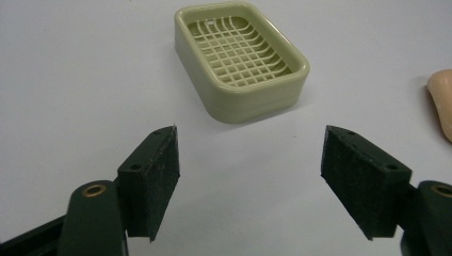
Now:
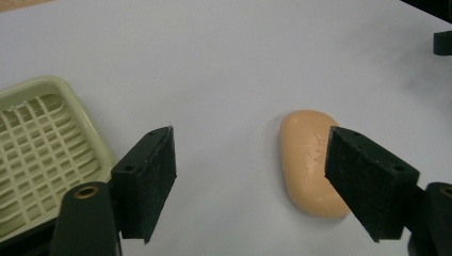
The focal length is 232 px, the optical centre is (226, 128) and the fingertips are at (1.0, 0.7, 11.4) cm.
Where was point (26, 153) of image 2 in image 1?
[218, 51]
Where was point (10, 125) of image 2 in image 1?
[203, 32]
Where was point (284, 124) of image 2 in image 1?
[432, 81]
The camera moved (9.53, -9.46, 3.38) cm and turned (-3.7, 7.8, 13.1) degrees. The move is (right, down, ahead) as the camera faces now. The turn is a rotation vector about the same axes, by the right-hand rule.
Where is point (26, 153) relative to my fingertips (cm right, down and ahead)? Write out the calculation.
In image 1: (218, 51)
Lens distortion: small
Without the rotation = (218, 51) rotated by (3.7, -7.8, -13.1) degrees = (166, 40)
Shift in x = 166 - 26 = 140 px
Pixels from centre = 166 - 226 = -60 px
Depth = (focal length × move right - pixels from centre × move ahead) / shift = (232 × 9.53 - (-60) × 3.38) / 140 = (2210.96 - (-202.8)) / 140 = 2413.76 / 140 = 17.2 cm
Right of the camera ≈ -15.0 cm
Down from the camera ≈ 1.9 cm
From the fingertips = (right, down, depth) - fingertips = (-15.0, 1.9, 17.2) - (1.0, 0.7, 11.4) = (-16.0, 1.2, 5.8) cm
Is that point where the fingertips would close? no
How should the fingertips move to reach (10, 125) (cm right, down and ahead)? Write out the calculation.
In image 1: (203, 32)
Lens distortion: small
Without the rotation = (203, 32) rotated by (3.7, -7.8, -13.1) degrees = (145, 23)
Shift in x = 145 - 10 = 135 px
Pixels from centre = 145 - 226 = -81 px
Depth = (focal length × move right - pixels from centre × move ahead) / shift = (232 × 9.53 - (-81) × 3.38) / 135 = (2210.96 - (-273.78)) / 135 = 2484.74 / 135 = 18.4 cm
Right of the camera ≈ -17.3 cm
Down from the camera ≈ -0.2 cm
From the fingertips = (right, down, depth) - fingertips = (-17.3, -0.2, 18.4) - (1.0, 0.7, 11.4) = (-18.3, -0.9, 7.0) cm
Is that point where the fingertips would close? no
